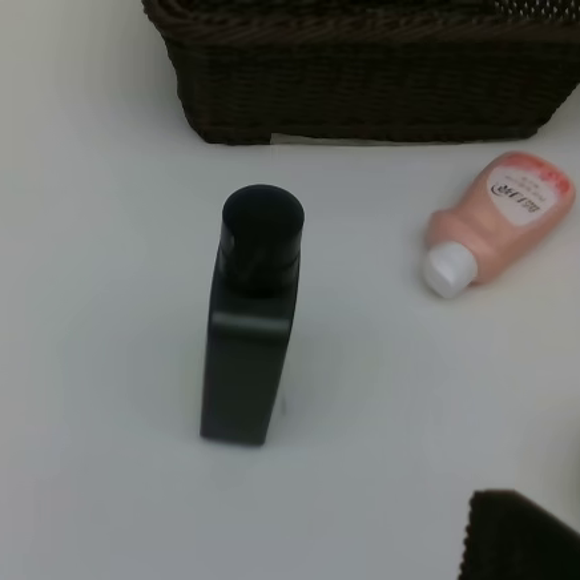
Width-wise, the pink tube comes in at 48 mm.
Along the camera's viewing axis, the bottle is 318 mm out.
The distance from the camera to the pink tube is 462 mm.
